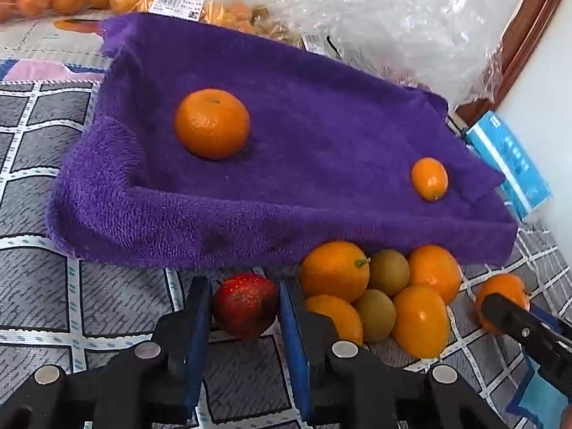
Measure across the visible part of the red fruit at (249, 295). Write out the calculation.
Physical size ≈ 2.4 cm
Endpoints: (231, 333), (260, 275)
Size in pixels = √((260 - 231)² + (333 - 275)²) = 65 px
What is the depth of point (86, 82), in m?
0.196
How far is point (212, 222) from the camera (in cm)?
12.2
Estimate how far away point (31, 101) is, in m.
0.171
